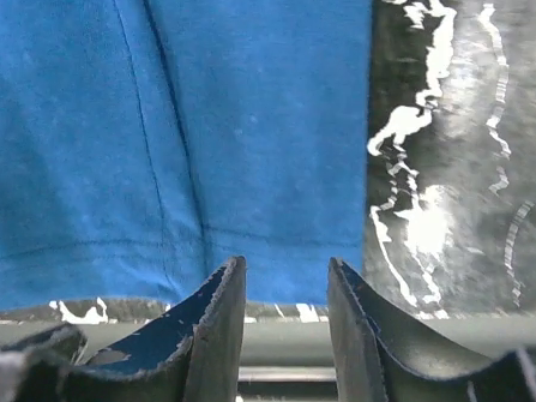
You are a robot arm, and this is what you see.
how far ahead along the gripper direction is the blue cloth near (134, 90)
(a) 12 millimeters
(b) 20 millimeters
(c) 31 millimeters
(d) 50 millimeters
d

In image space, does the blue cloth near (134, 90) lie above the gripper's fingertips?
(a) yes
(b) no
a

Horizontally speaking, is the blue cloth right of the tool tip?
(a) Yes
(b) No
b

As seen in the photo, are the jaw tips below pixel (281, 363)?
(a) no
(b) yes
a

